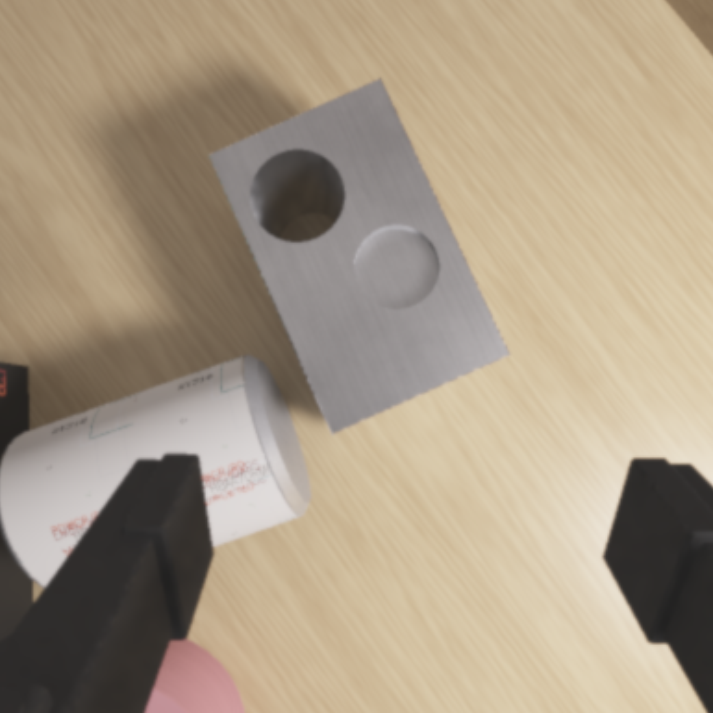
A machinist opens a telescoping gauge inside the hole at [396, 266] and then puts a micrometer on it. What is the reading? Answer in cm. 3.3 cm
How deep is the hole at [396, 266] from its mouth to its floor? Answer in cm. 0.5 cm
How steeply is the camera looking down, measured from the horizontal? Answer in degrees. 83°
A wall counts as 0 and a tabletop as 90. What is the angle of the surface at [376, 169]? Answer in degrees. 90°
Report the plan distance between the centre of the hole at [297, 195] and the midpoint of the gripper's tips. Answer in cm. 10.9 cm
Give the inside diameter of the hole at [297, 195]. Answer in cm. 3.8 cm
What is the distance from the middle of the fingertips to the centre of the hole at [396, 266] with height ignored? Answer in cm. 7.5 cm
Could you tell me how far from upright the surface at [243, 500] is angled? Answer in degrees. 55°
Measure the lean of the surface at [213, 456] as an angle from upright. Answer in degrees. 88°
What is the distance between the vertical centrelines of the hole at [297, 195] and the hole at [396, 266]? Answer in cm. 4.8 cm
